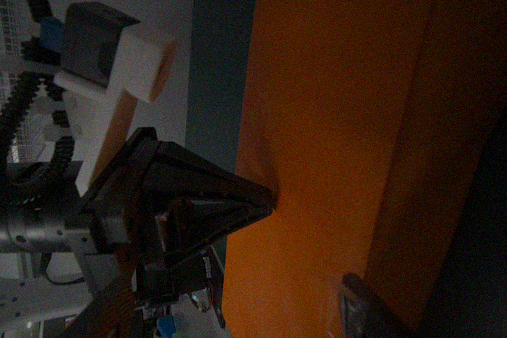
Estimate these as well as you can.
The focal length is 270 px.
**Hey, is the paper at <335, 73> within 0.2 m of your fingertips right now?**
yep

